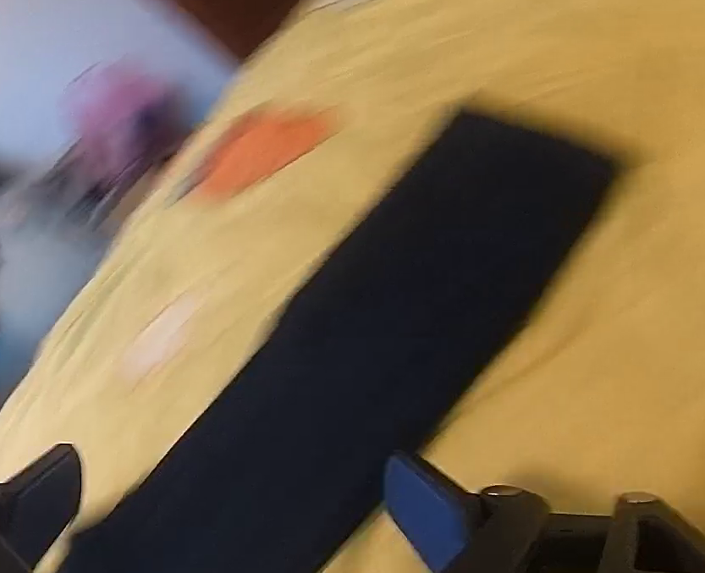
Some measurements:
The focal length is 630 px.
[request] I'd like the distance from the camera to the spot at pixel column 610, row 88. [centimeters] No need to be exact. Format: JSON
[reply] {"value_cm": 23}
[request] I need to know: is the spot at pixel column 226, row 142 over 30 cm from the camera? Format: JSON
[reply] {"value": true}
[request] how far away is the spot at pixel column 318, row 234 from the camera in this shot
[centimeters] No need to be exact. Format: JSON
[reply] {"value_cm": 32}
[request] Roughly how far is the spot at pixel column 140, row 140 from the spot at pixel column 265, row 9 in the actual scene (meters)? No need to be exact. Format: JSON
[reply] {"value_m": 0.69}
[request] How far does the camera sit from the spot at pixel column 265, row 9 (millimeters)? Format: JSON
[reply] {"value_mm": 2061}
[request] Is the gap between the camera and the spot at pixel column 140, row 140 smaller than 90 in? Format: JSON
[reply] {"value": true}
